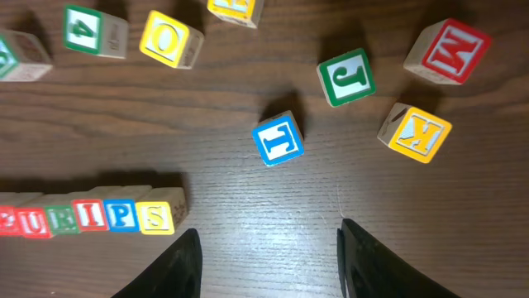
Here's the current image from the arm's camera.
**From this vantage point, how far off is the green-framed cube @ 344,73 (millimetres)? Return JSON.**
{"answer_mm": 173}

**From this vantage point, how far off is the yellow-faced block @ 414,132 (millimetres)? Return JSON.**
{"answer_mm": 176}

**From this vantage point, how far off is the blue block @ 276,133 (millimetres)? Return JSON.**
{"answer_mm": 190}

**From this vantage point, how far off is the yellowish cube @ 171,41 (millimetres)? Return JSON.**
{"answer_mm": 184}

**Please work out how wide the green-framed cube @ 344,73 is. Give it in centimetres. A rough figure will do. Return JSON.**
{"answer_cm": 3}

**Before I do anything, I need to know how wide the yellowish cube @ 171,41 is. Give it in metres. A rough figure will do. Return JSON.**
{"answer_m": 0.04}

